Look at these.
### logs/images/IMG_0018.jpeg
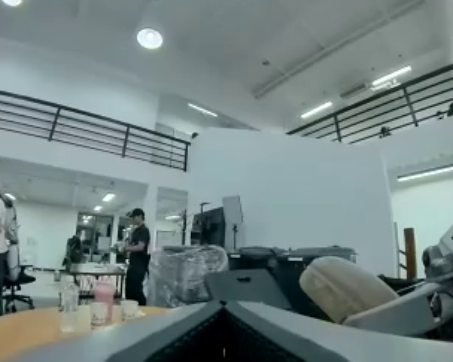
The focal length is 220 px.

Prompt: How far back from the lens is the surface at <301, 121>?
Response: The camera is 7.87 m from the surface at <301, 121>.

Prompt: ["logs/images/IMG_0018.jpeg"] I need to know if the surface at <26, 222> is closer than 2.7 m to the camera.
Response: No

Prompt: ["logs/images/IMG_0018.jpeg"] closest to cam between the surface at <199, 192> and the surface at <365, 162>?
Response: The surface at <365, 162>, by the look of it.

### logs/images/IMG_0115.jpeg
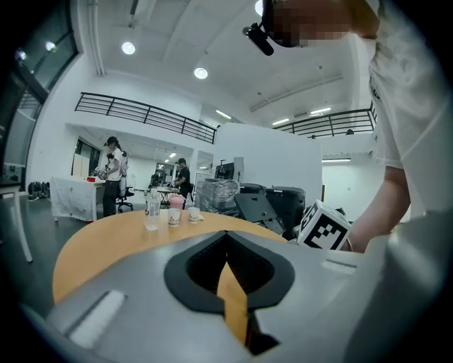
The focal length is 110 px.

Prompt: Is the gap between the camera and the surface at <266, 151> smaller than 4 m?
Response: Yes

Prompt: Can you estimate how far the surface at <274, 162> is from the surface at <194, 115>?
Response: It's about 4.18 m.

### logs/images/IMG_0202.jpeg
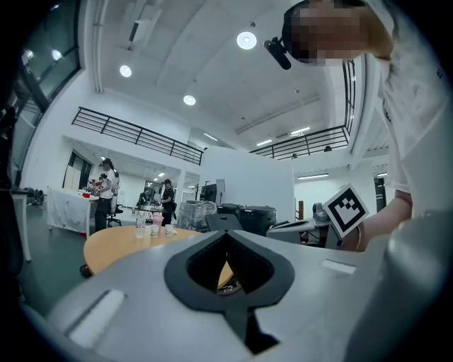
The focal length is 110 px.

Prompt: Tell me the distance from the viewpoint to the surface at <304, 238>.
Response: Its depth is about 0.16 m.

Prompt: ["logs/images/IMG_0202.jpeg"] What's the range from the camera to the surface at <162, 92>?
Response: Around 3.76 m.

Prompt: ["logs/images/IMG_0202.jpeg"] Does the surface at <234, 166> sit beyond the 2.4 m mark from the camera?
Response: Yes

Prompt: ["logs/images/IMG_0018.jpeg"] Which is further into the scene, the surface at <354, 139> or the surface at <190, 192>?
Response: Probably the surface at <354, 139>.

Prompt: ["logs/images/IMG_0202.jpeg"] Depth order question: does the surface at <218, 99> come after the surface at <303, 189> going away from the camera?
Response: Yes

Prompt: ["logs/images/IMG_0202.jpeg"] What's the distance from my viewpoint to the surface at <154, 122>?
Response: The camera is 3.86 m from the surface at <154, 122>.

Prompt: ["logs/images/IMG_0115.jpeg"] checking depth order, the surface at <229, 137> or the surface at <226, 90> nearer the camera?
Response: Should be the surface at <229, 137>.

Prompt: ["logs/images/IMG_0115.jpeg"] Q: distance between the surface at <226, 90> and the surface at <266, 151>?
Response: About 4.72 m apart.

